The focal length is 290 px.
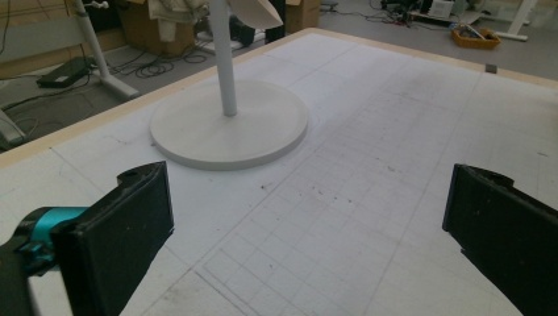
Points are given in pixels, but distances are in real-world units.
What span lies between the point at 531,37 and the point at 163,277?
12.716 feet

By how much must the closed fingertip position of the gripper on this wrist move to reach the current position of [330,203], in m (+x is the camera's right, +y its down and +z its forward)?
(0.042, 0.038, 0.171)

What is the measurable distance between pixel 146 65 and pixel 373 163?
7.476 feet

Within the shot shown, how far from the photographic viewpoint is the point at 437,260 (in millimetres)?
239

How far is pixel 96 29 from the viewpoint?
223.2 cm

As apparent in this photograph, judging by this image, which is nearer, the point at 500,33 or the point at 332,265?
the point at 332,265

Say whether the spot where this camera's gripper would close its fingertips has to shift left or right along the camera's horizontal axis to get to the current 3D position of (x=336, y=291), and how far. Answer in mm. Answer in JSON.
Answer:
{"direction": "right", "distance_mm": 34}

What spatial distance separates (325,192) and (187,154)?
0.160m

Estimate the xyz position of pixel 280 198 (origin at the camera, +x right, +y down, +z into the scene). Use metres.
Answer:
(0.002, 0.041, 0.290)

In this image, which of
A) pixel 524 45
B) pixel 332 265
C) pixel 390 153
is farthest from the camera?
pixel 524 45

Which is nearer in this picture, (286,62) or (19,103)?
(286,62)

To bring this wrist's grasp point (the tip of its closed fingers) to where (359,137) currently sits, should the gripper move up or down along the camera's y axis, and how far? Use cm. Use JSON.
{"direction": "up", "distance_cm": 3.4}

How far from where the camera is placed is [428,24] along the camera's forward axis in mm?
3112

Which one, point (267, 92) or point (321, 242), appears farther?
point (267, 92)

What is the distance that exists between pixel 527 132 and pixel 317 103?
29.0cm

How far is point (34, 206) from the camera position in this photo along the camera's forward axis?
27.8cm

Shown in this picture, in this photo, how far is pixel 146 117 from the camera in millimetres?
403

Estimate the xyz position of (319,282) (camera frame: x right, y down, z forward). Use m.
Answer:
(0.031, 0.097, 0.223)

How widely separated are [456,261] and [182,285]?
0.737 feet

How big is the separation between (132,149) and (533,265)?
0.371 metres

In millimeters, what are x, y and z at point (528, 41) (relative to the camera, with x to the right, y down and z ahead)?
(2385, -1117, 2719)

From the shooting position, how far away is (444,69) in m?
0.552

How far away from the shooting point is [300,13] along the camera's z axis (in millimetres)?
2601

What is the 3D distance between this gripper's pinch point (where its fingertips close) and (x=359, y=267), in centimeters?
15.6

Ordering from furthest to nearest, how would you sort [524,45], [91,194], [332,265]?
1. [524,45]
2. [91,194]
3. [332,265]

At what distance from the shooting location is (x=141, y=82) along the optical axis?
1959 mm

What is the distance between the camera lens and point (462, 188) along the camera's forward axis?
8.3 cm
